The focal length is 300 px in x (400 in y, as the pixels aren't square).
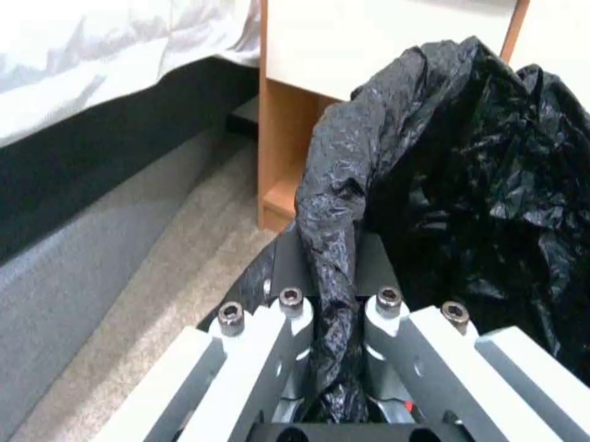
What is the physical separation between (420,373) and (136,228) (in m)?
0.59

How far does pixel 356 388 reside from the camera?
0.301ft

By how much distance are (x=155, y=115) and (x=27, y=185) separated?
18.3cm

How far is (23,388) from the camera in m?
0.39

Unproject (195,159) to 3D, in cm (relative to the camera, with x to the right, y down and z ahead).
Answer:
(-26.6, -12.7, 78.2)

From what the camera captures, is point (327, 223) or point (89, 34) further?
point (89, 34)

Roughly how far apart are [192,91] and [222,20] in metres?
0.13

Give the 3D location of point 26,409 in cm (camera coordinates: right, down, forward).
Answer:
(-36.5, 18.8, 40.2)

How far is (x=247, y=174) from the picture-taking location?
87.8 cm

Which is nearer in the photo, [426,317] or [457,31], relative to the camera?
[426,317]

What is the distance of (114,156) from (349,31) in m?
0.38

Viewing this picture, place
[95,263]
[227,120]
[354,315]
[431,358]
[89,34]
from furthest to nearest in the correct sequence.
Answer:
[227,120]
[95,263]
[89,34]
[354,315]
[431,358]

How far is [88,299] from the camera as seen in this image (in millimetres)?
471

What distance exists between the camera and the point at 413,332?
8.1 cm

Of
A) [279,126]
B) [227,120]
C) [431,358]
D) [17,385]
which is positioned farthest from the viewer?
[227,120]

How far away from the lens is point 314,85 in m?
0.53

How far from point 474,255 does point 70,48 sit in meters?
0.37

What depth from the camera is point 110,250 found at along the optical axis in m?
0.50

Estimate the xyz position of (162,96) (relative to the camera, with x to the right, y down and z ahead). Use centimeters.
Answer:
(-20.8, -14.9, 46.2)

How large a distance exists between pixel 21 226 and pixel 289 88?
497 millimetres

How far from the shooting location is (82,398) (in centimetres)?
43.4

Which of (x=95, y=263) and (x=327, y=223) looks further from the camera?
(x=95, y=263)

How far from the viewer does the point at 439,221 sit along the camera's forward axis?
0.633 feet
